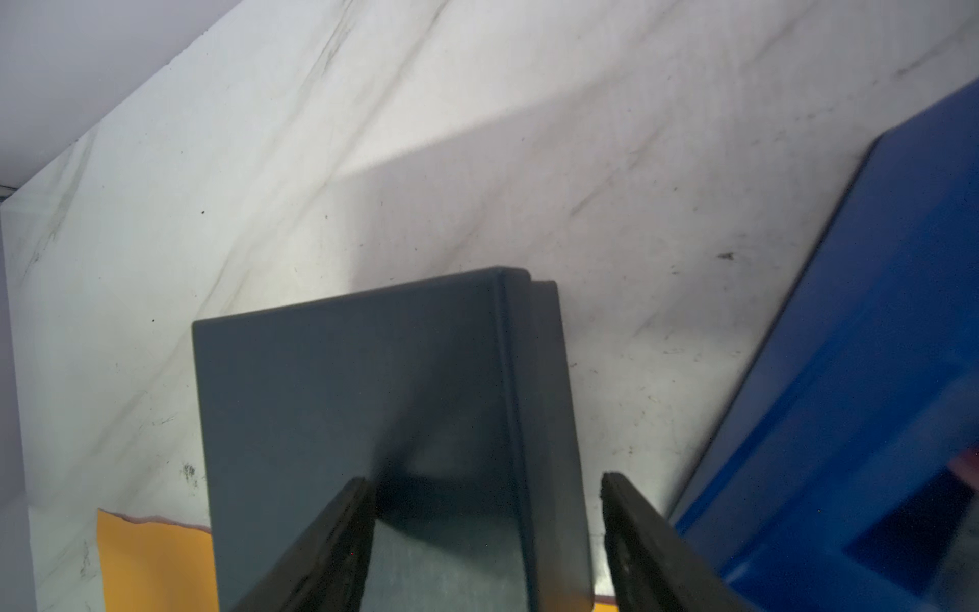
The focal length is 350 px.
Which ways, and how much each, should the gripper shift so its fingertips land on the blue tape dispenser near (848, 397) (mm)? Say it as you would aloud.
right: eighty millimetres / up: thirty-five millimetres / back: five millimetres
